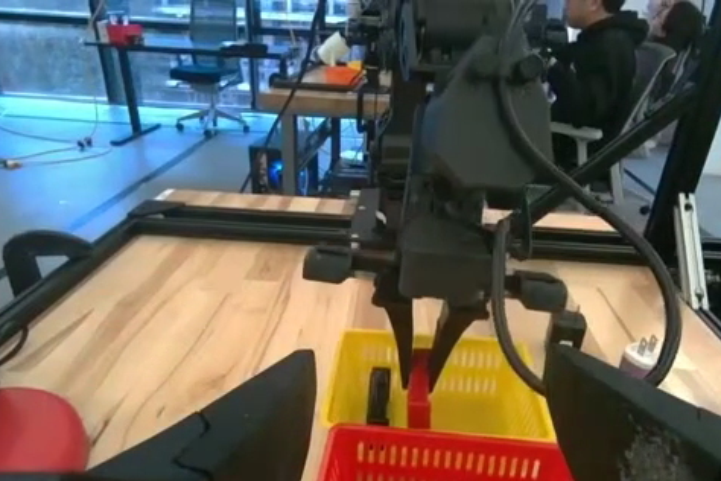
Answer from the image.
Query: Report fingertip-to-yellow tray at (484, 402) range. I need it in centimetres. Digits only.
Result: 32.9
